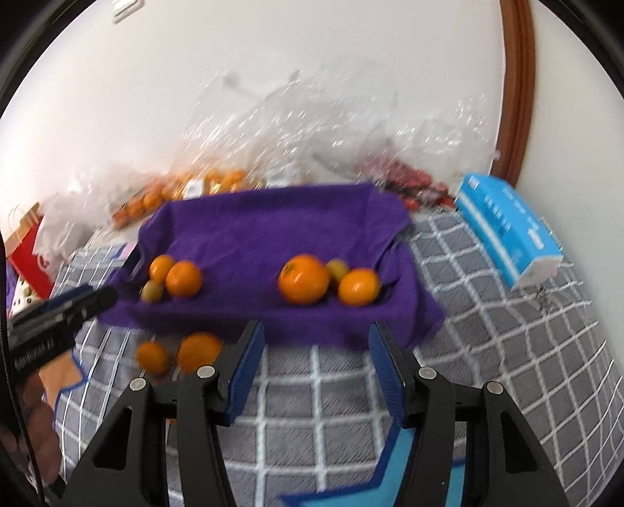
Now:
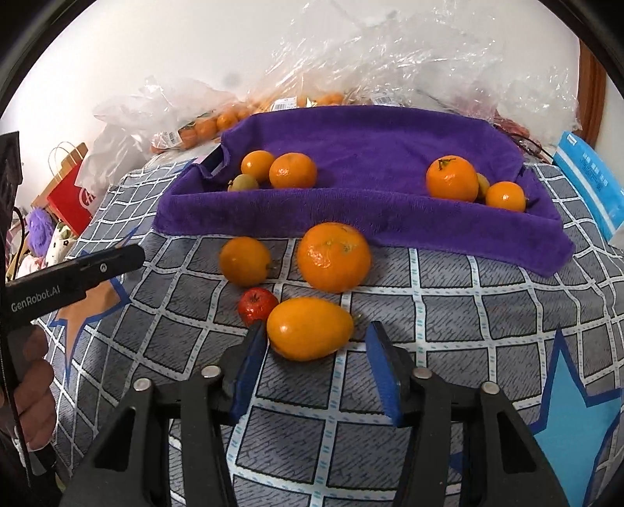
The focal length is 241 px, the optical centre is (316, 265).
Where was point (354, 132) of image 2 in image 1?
[246, 217]
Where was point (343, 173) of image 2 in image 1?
[226, 271]
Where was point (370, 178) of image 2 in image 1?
[245, 275]
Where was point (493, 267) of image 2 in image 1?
[335, 354]
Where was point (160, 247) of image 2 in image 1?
[103, 337]
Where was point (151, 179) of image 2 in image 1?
[93, 262]
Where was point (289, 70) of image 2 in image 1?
[198, 151]
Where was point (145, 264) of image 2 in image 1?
[95, 350]
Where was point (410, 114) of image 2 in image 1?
[297, 192]
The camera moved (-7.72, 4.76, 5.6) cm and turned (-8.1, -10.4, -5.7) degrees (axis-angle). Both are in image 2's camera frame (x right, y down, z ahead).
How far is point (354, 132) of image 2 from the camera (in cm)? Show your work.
Match in image 1: (246, 217)
Lens distortion: too large to triangulate
Estimated depth ≈ 26.8 cm
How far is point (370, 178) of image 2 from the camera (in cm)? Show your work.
Match in image 1: (245, 275)
Lens distortion: too large to triangulate
Estimated depth ≈ 20.4 cm
